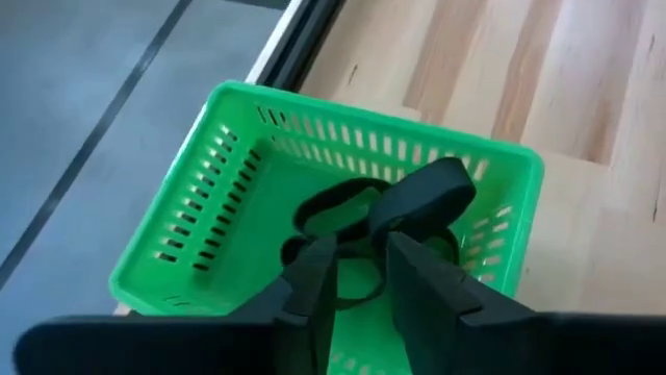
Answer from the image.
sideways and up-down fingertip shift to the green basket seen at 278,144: 4.4 centimeters left, 1.3 centimeters up
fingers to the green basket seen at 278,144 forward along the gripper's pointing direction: 10.0 centimeters
